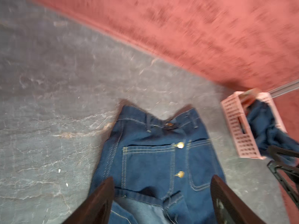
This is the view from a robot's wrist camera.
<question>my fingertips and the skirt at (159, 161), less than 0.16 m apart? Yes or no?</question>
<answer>No</answer>
